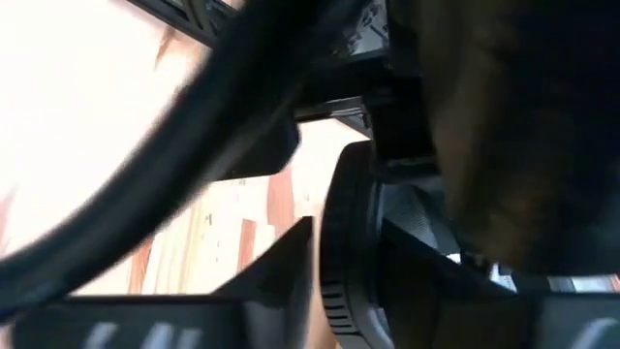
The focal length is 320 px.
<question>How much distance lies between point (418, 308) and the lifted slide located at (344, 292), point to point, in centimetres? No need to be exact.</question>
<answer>Straight line: 3 centimetres.</answer>
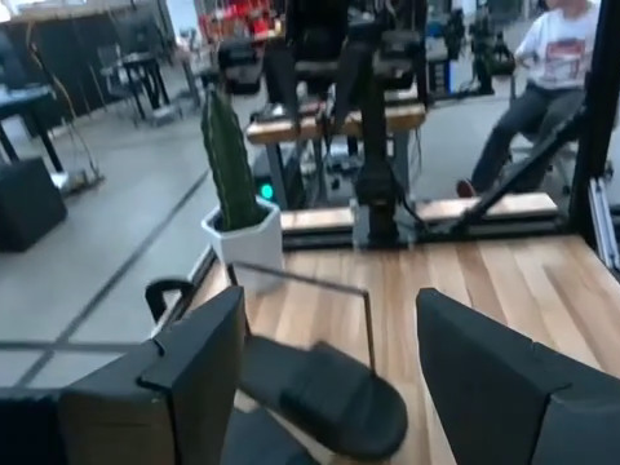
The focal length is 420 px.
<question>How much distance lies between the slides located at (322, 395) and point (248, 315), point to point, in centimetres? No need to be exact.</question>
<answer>Straight line: 32 centimetres.</answer>
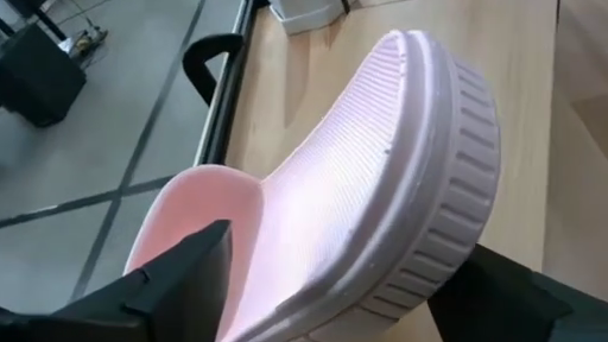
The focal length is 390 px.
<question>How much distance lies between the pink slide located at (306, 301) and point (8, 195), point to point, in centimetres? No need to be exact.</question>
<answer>Straight line: 318 centimetres.</answer>
